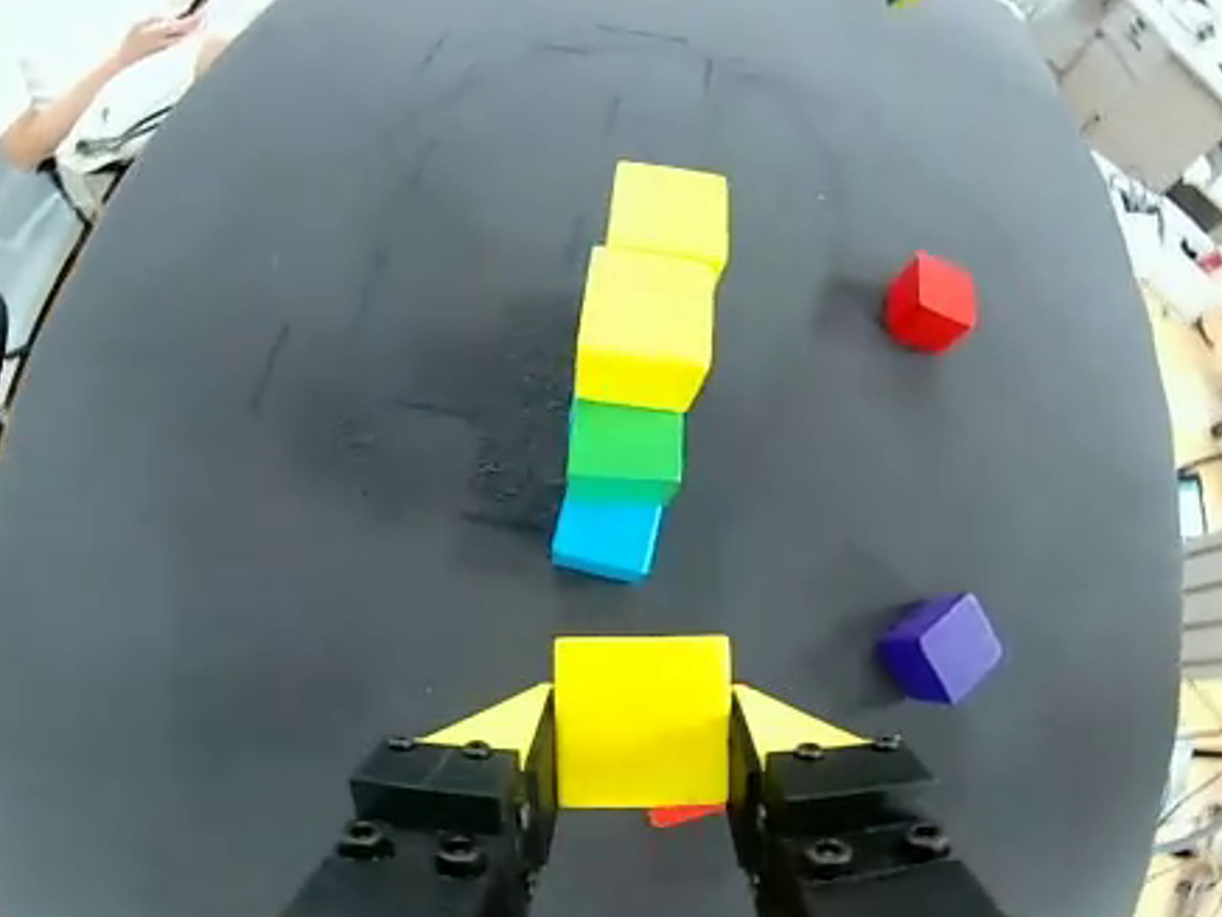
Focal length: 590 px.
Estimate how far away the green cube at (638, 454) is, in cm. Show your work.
Real size ≈ 2.9 cm
Endpoints: (571, 448), (682, 459)
Apparent size = √((682 − 571)² + (459 − 448)²) = 112 px
Depth = focal length × real size ÷ apparent size = 590 × 2.9 ÷ 112 = 15.3 cm
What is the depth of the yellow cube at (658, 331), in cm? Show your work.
Real size ≈ 3.0 cm
Endpoints: (580, 321), (710, 339)
Apparent size = √((710 − 580)² + (339 − 321)²) = 131 px
Depth = focal length × real size ÷ apparent size = 590 × 3.0 ÷ 131 = 13.5 cm
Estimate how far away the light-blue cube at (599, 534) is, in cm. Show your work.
Real size ≈ 3.0 cm
Endpoints: (555, 526), (654, 546)
Apparent size = √((654 − 555)² + (546 − 526)²) = 101 px
Depth = focal length × real size ÷ apparent size = 590 × 3.0 ÷ 101 = 17.5 cm
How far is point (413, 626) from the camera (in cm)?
19.1
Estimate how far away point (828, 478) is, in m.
0.226
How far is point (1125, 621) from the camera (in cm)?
22.8
